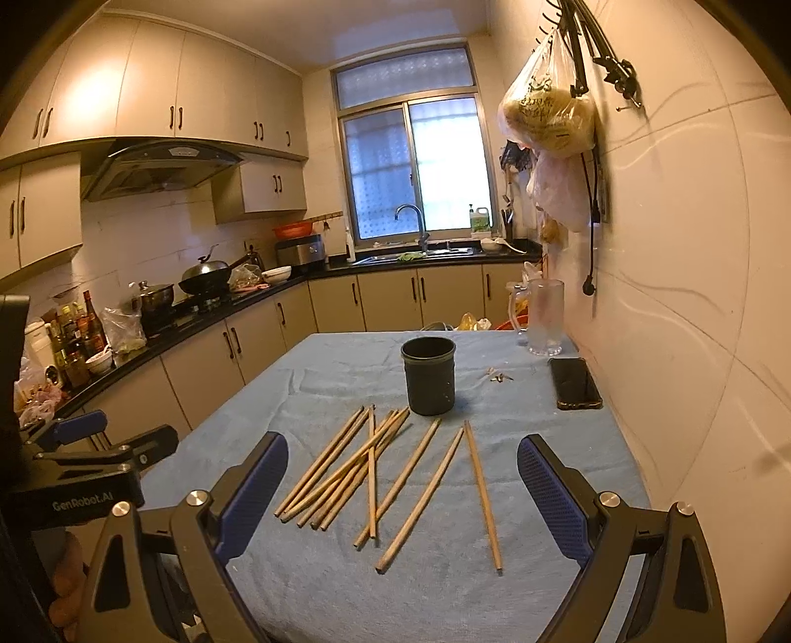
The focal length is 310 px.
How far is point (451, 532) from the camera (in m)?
0.261
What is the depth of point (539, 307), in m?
0.561
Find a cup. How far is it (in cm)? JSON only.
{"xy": [428, 376], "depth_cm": 43.0}
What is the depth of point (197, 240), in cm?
150.3
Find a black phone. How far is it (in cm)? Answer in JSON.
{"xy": [574, 384], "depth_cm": 45.7}
